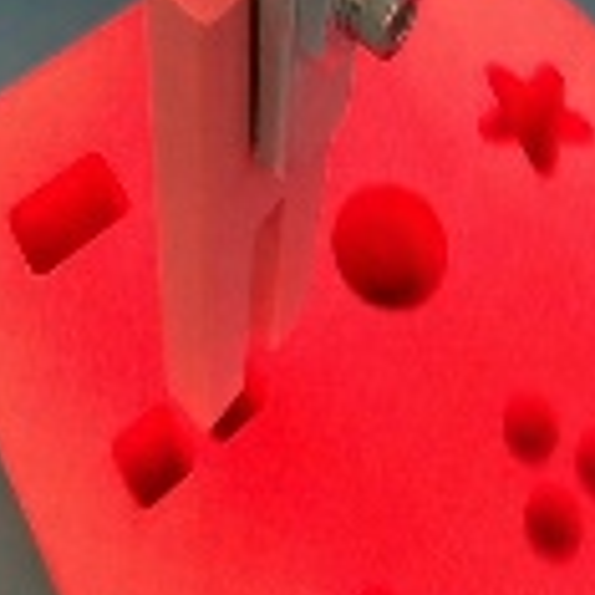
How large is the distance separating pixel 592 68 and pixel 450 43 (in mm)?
48

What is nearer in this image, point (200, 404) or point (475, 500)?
point (200, 404)

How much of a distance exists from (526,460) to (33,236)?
161mm

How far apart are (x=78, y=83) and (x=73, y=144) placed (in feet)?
0.069

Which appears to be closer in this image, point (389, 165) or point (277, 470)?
point (277, 470)

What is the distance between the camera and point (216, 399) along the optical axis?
0.618ft

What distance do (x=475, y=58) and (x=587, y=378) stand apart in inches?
3.74

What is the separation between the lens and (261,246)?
0.597 ft

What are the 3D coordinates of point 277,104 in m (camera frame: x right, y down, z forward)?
(-0.004, -0.024, 0.133)

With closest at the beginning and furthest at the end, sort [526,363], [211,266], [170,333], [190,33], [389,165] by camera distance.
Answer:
[190,33]
[211,266]
[170,333]
[526,363]
[389,165]

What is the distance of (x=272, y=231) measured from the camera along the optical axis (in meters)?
0.175

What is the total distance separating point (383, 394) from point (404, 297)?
0.060 metres

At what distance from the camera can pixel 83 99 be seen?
0.866 feet

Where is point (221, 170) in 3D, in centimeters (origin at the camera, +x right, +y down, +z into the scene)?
(-1.4, -1.7, 14.0)

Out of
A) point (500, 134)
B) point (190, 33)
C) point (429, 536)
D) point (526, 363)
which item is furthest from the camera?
point (500, 134)

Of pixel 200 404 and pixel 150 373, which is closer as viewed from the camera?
pixel 200 404

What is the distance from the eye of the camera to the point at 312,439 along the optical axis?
21.9 cm

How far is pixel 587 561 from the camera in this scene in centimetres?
21.0

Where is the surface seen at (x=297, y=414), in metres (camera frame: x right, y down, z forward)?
(-0.001, 0.024, 0.222)

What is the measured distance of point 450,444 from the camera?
221 mm

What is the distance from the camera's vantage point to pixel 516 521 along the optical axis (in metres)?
0.213

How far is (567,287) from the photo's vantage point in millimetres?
243

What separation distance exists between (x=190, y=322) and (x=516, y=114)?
16.0 cm
